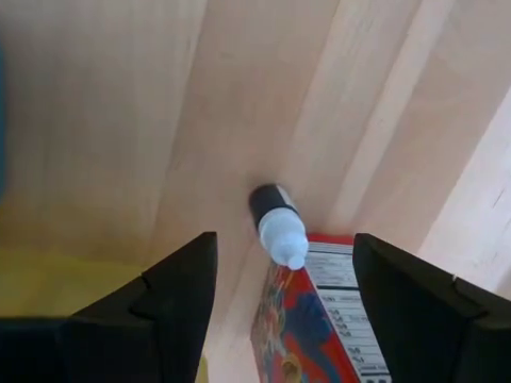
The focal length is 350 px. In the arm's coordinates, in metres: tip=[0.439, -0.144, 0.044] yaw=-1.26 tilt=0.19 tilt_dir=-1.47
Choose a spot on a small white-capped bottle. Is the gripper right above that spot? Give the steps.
Small white-capped bottle: at (276, 219)
Going straight down, the gripper lands at: (273, 214)
Error right in the image: about 0.002 m
Error up in the image: about -0.002 m
Image right, in the arm's axes = (cos(yaw), sin(yaw)) = (cos(-1.26), sin(-1.26)) = (0.306, -0.952)
Image up, in the arm's axes = (-sin(yaw), cos(yaw)) = (0.952, 0.306)
Move = error right * image right + error up * image up = 0.002 * (0.306, -0.952) + (-0.002) * (0.952, 0.306) = (-0.001, -0.003) m
Target = tip + move = (0.439, -0.144) + (-0.001, -0.003) = (0.438, -0.147) m
Distance to move = sqrt((-0.001)^2 + (-0.003)^2) = 0.003 m
Lined up (within 0.02 m)? 0.003 < 0.02, so yes
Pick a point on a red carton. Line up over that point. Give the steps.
Red carton: at (307, 312)
Going straight down, the gripper lands at: (273, 214)
Error right in the image: about 0.010 m
Error up in the image: about -0.034 m
Image right, in the arm's axes = (cos(yaw), sin(yaw)) = (cos(-1.26), sin(-1.26)) = (0.306, -0.952)
Image up, in the arm's axes = (-sin(yaw), cos(yaw)) = (0.952, 0.306)
Move = error right * image right + error up * image up = 0.010 * (0.306, -0.952) + (-0.034) * (0.952, 0.306) = (-0.029, -0.020) m
Target = tip + move = (0.439, -0.144) + (-0.029, -0.020) = (0.410, -0.164) m
Distance to move = sqrt((-0.029)^2 + (-0.020)^2) = 0.035 m
Lined up before the move (within 0.02 m)? 0.035 >= 0.02, so no
